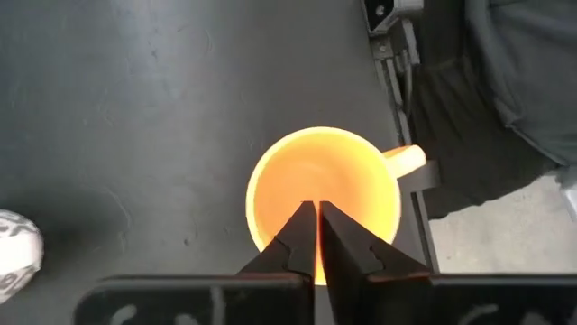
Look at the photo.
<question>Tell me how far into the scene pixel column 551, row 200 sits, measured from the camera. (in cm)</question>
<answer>131.5</answer>
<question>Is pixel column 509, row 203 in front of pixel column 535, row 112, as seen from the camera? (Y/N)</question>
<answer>N</answer>
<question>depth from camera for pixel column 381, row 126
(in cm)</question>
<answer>28.1</answer>
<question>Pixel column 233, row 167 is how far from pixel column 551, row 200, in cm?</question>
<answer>164.0</answer>
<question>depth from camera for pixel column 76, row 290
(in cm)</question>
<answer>22.0</answer>
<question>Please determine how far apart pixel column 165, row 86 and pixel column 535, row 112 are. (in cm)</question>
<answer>56.9</answer>
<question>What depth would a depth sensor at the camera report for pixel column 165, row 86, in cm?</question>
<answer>24.7</answer>
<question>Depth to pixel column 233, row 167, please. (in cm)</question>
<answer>25.1</answer>
